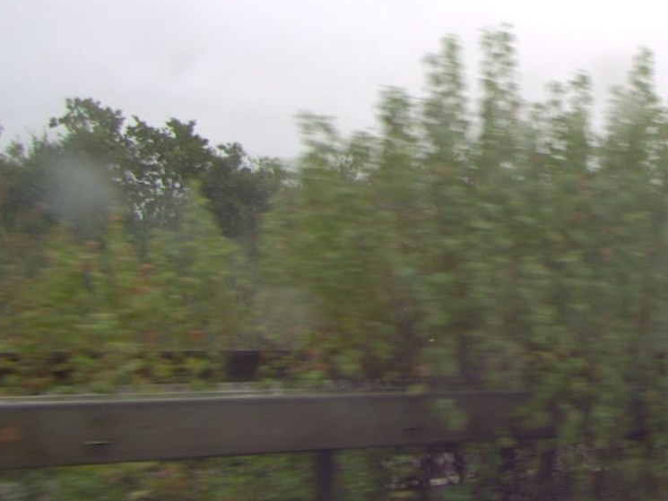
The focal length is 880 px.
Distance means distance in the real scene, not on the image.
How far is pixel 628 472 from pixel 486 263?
952mm

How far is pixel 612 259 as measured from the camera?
3.04 meters

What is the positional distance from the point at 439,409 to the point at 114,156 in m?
27.5

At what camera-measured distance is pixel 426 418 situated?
300 centimetres

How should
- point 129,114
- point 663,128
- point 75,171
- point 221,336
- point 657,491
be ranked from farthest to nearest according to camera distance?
point 129,114
point 75,171
point 221,336
point 663,128
point 657,491

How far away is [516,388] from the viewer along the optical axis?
9.19ft

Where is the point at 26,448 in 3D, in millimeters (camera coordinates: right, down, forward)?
(-833, 532, 2613)

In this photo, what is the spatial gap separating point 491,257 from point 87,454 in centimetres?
135

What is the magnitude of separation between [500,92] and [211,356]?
2.36m

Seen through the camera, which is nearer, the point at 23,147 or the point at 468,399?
the point at 468,399

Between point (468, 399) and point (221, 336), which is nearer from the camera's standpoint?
point (468, 399)

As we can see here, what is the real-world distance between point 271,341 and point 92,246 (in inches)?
43.0

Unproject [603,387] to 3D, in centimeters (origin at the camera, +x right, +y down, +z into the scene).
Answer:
(94, 46, 295)

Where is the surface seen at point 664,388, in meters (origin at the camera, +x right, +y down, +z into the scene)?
(1.19, 0.47, 3.01)

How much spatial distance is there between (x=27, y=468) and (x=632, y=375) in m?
1.98

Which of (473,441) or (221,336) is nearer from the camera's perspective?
(473,441)

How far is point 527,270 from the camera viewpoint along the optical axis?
282cm

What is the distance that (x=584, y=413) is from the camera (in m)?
2.95

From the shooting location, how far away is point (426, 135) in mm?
3059

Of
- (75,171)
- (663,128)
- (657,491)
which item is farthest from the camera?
(75,171)

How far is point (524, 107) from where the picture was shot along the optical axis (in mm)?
3162

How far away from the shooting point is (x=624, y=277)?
3.08 m

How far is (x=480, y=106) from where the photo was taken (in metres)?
3.16
